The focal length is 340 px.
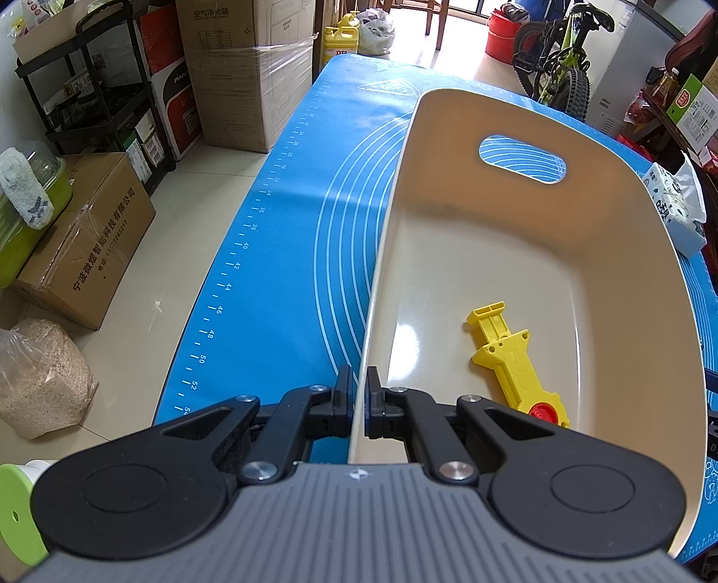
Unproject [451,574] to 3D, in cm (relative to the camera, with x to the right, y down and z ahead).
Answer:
(1.3, 3.9, 3.3)

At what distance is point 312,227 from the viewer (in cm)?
27.6

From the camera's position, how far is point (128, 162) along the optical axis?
636mm

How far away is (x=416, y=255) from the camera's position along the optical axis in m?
0.27

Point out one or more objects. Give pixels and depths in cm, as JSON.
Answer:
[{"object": "yellow toy", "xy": [512, 358], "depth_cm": 21.0}, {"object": "cream bin", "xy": [529, 232], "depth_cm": 28.6}]

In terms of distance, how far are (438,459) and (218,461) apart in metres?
0.05

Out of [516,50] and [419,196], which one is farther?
[516,50]

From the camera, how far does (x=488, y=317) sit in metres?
0.23

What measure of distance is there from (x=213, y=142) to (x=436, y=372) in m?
1.07

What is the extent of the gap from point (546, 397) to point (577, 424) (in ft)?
0.17

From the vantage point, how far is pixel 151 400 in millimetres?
601

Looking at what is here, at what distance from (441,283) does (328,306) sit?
0.294ft

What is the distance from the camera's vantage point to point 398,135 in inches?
13.71

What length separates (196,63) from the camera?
0.68 meters

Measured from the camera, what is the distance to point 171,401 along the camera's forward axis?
197mm

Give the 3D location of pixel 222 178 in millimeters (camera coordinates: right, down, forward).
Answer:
(-411, -349, 905)

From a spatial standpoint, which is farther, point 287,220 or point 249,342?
point 287,220

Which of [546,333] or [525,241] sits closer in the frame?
[546,333]
